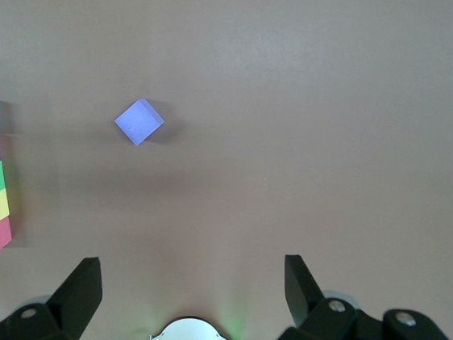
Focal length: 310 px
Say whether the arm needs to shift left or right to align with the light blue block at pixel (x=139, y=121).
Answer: For the light blue block at pixel (x=139, y=121), it's left.
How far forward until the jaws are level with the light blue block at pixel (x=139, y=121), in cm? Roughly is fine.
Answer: 41 cm.
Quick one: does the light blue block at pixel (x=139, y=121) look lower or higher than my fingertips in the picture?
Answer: In the picture, the light blue block at pixel (x=139, y=121) appears higher than the fingertips.
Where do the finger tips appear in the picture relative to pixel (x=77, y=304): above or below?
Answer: The finger tips appear above pixel (x=77, y=304) in the picture.
